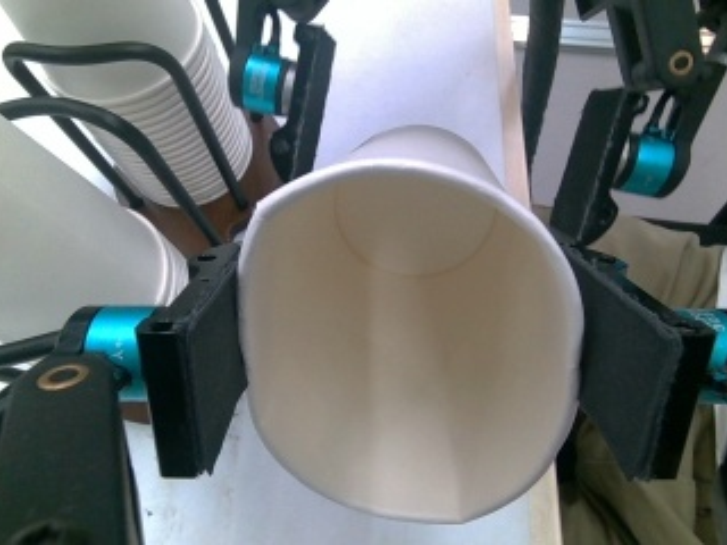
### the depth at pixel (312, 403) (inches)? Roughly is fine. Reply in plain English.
From the viewpoint of this photo, pixel (312, 403) is 4 inches away.

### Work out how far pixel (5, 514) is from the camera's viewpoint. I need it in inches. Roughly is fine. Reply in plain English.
In this image, the depth of pixel (5, 514) is roughly 2 inches.

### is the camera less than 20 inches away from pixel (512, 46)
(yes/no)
Yes

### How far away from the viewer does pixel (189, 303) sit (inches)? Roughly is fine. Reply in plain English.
From where the picture was taken, pixel (189, 303) is about 3 inches away.

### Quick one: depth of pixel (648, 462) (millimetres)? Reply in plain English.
Pixel (648, 462) appears at a camera distance of 71 millimetres.

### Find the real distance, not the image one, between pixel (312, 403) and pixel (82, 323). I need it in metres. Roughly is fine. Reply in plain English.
Taking depth into account, pixel (312, 403) and pixel (82, 323) are 0.05 metres apart.

